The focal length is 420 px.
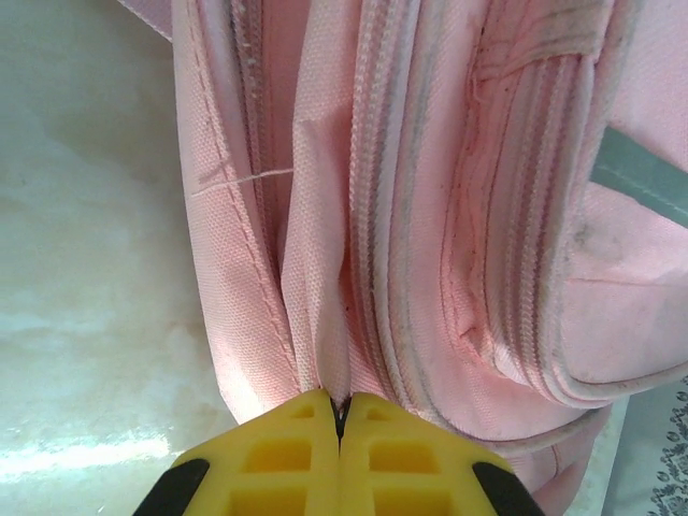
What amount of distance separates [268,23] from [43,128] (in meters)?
0.076

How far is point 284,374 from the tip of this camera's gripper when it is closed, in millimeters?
25

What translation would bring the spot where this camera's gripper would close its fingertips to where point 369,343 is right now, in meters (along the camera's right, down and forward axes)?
(0.007, -0.014, 0.011)

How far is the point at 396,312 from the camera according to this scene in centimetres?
10.3

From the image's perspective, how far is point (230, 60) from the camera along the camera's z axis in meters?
0.097

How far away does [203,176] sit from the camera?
10.2 cm

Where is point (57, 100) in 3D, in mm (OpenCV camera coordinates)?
(-83, -48, 124)

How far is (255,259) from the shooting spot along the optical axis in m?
0.105

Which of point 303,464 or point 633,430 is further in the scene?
point 633,430

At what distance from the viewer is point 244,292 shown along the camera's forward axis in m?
0.108

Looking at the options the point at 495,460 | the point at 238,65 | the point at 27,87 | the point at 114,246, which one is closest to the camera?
the point at 495,460

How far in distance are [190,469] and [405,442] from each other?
0.114 feet

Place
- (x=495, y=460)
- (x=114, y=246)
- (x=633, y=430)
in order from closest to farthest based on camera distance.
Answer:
(x=495, y=460), (x=114, y=246), (x=633, y=430)

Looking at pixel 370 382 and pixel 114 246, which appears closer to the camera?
pixel 370 382

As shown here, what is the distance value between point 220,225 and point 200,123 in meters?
0.024

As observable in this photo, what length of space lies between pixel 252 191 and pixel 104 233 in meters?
0.066

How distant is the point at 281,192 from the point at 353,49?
3.9cm

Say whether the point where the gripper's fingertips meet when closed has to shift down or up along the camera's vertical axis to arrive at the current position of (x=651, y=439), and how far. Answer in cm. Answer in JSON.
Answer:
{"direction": "down", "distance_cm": 22.7}

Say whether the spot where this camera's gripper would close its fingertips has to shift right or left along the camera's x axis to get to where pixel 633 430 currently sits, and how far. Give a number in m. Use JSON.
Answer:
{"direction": "right", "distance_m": 0.448}

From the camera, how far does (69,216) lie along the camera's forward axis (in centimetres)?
13.1

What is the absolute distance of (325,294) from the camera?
91 mm

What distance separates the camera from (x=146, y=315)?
5.93 inches

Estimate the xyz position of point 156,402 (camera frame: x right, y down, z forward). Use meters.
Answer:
(-0.068, 0.053, 0.158)

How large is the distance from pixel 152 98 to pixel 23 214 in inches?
2.11

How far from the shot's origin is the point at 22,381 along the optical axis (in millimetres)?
130

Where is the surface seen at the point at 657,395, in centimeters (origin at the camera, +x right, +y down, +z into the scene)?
(47.5, 19.8, 61.9)
